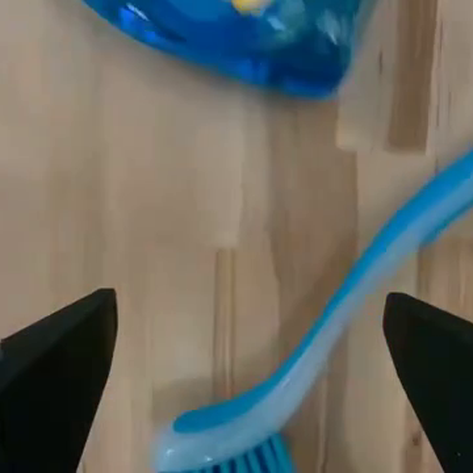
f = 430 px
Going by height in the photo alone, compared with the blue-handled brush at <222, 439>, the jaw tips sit higher.
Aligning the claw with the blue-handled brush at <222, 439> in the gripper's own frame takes 0.4 in to the left and 3.4 in down.
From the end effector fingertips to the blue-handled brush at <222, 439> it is 3.9 in.
